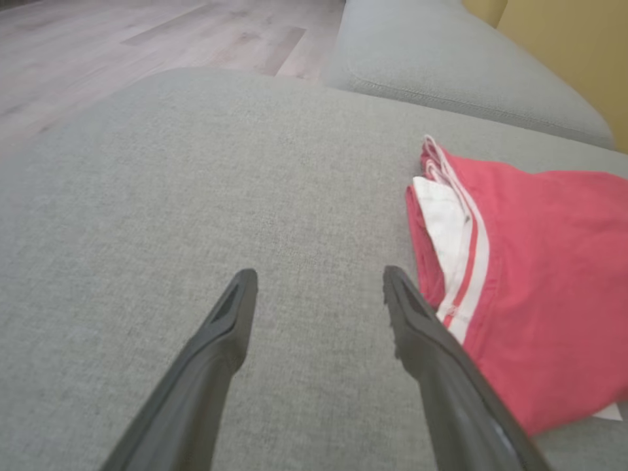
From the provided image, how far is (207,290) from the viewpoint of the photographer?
0.537 ft

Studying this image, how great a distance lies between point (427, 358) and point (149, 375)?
0.392 feet

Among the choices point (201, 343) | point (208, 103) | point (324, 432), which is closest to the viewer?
point (201, 343)

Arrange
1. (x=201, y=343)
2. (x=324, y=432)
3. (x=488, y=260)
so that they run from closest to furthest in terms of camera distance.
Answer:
(x=201, y=343), (x=324, y=432), (x=488, y=260)

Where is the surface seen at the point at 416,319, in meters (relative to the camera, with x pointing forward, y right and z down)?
(0.081, 0.026, 0.022)

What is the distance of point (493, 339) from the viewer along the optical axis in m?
0.14

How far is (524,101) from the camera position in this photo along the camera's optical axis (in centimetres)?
56.5

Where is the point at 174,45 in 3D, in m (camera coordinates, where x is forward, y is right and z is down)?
(1.508, -0.652, -0.888)

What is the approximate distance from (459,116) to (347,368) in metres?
0.35

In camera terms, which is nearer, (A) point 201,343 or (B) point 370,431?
(A) point 201,343

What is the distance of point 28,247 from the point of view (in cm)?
17.2

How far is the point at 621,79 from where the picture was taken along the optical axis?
64.0 centimetres

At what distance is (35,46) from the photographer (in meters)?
1.30

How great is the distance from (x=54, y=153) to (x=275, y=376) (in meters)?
0.24

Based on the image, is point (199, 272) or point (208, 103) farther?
point (208, 103)

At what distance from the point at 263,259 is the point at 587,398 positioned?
0.553 ft

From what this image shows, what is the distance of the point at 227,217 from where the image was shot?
0.656 ft

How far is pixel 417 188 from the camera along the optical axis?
192mm

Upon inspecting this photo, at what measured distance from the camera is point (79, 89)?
107.2 cm

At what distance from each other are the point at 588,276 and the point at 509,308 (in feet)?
0.19

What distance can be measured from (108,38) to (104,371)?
1.84 metres

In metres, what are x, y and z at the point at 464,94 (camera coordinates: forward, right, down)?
(0.558, 0.262, -0.246)

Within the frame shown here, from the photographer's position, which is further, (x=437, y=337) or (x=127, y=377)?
(x=127, y=377)
